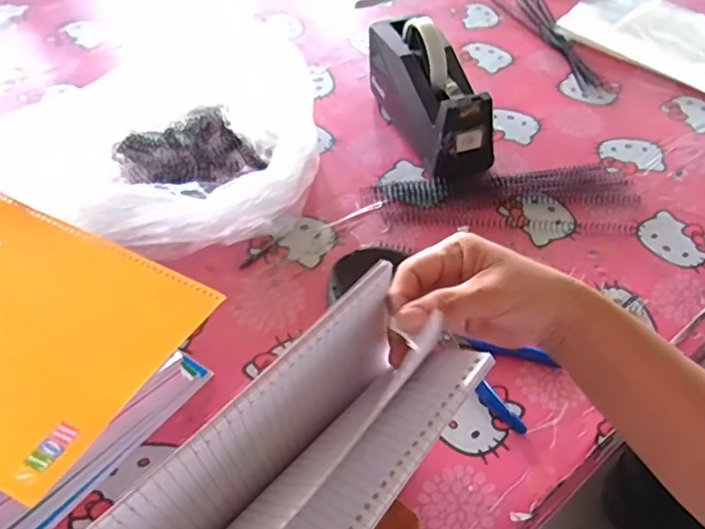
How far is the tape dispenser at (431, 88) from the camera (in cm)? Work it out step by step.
Edge pixels: (373, 23), (488, 171)
Physical size ≈ 21.7 cm
Size in the image = √((488 - 373)² + (171 - 23)²) = 187 px
Focal length ≈ 580 px
Distance from the camera = focal length × physical size / size in the image = 580 × 21.7 / 187 = 67.3 cm
